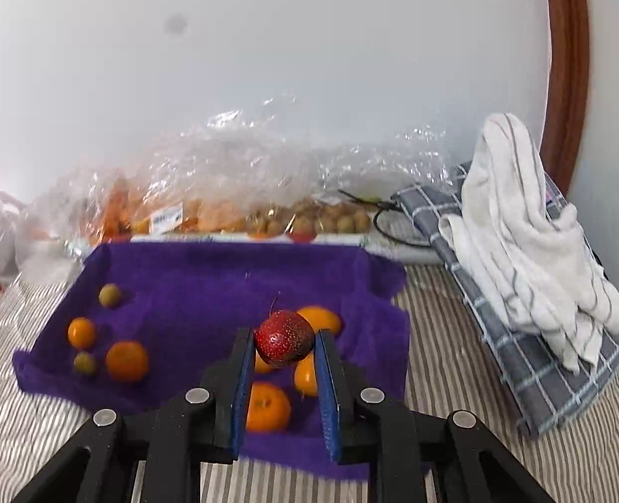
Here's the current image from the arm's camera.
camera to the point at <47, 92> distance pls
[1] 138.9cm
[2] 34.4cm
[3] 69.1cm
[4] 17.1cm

[2] 34.4cm

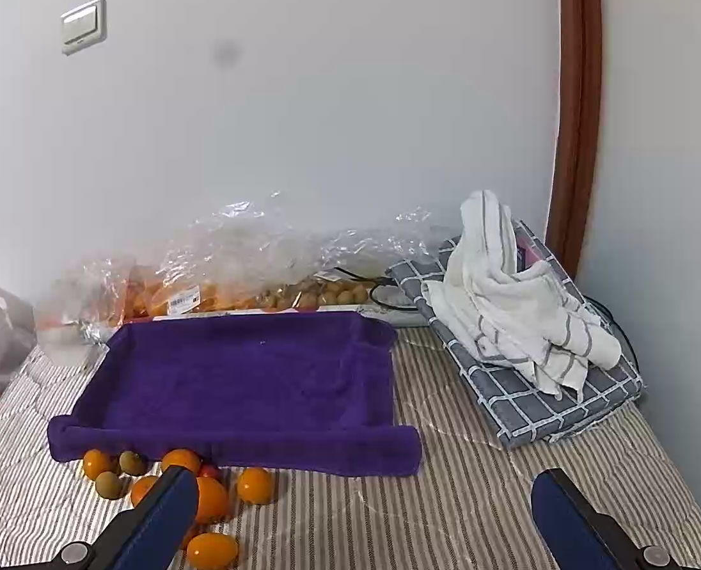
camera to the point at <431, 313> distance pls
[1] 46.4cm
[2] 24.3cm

[1] 46.4cm

